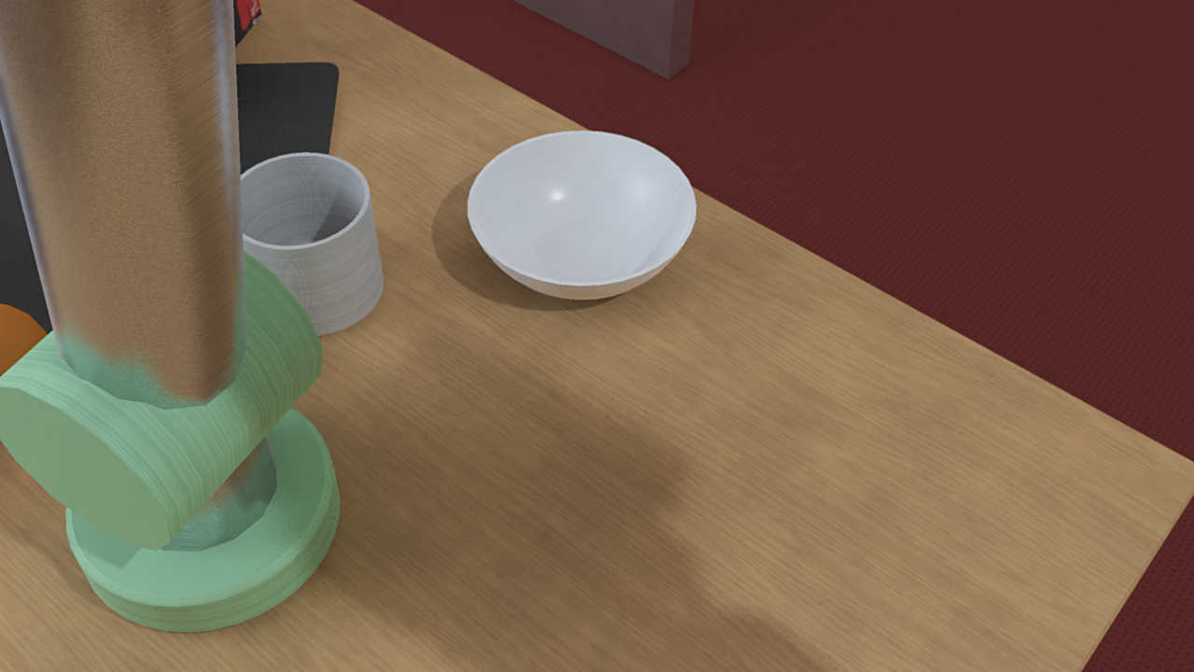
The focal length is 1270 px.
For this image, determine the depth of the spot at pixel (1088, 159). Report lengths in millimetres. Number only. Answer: 2106
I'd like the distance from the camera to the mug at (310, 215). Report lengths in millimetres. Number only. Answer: 849
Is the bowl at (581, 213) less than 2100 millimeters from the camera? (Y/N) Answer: Y
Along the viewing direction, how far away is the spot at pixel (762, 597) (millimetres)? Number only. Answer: 693
